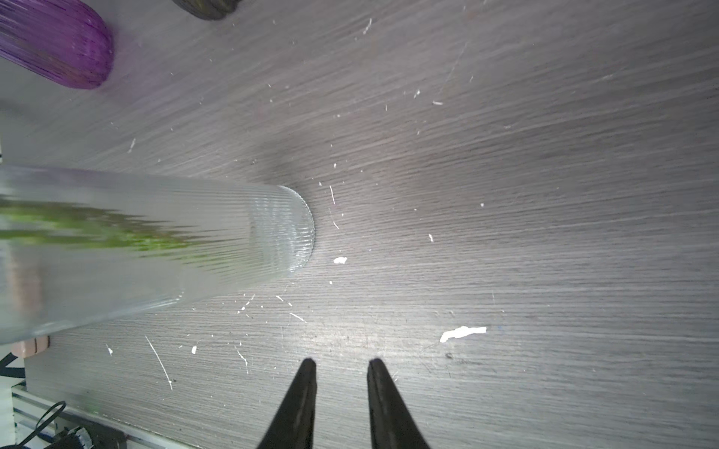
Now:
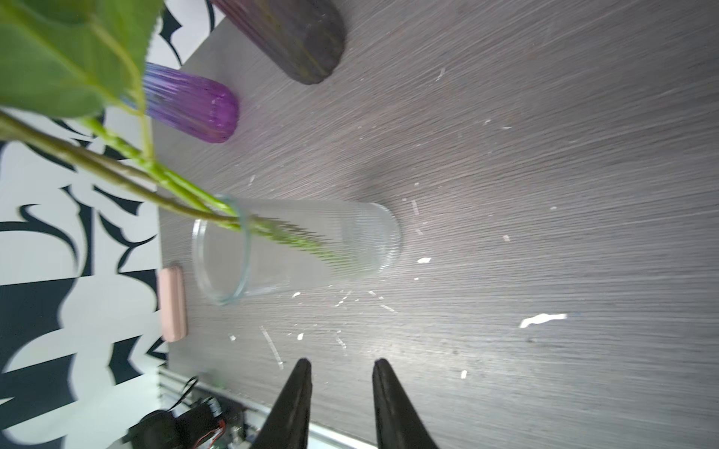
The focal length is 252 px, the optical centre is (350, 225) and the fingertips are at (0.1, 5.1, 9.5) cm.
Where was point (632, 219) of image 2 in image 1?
[559, 222]
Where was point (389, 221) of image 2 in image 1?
[302, 210]
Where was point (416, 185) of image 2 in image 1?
[335, 167]
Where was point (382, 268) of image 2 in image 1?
[292, 269]
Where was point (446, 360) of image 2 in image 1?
[360, 378]
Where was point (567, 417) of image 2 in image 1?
[480, 440]
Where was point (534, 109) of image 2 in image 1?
[470, 82]
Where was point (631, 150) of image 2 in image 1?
[565, 142]
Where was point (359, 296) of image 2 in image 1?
[265, 302]
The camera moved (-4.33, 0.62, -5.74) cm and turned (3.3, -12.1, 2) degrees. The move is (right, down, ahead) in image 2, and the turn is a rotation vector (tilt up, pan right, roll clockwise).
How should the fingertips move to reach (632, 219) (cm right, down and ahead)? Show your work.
In image 1: (559, 222)
Lens distortion: small
Corrected for the turn = (559, 222) rotated by (-3.3, 12.1, -2) degrees = (670, 227)
Shift in x = 670 - 632 = 38 px
Pixels from centre = 670 - 350 = 320 px
Depth = (focal length · move right - pixels from centre · move ahead) / shift = (252 · (-4.33) - 320 · (-5.74)) / 38 = (-1091.16 - (-1836.8)) / 38 = 745.64 / 38 = 19.6 cm
Right of the camera = (x - centre x) · depth / focal length = (632 - 350) · 19.6 / 252 = 21.9 cm
Down from the camera = (y - centre y) · depth / focal length = (219 - 225) · 19.6 / 252 = -0.5 cm
Offset = (right, down, depth) - fingertips = (21.9, -0.5, 19.6) - (0.1, 5.1, 9.5) = (21.8, -5.6, 10.1) cm
Between the fingers? no
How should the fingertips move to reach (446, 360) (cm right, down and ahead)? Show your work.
In image 1: (360, 378)
Lens distortion: small
Corrected for the turn = (360, 378) rotated by (-3.3, 12.1, -2) degrees = (422, 403)
Shift in y = 403 - 360 = 43 px
Pixels from centre = 403 - 225 = 178 px
Depth = (focal length · move down - pixels from centre · move ahead) / shift = (252 · 0.62 - 178 · (-5.74)) / 43 = (156.24 - (-1021.72)) / 43 = 1177.96 / 43 = 27.4 cm
Right of the camera ≈ 10.5 cm
Down from the camera ≈ 13.7 cm
Offset = (right, down, depth) - fingertips = (10.5, 13.7, 27.4) - (0.1, 5.1, 9.5) = (10.4, 8.6, 17.9) cm
Between the fingers? no
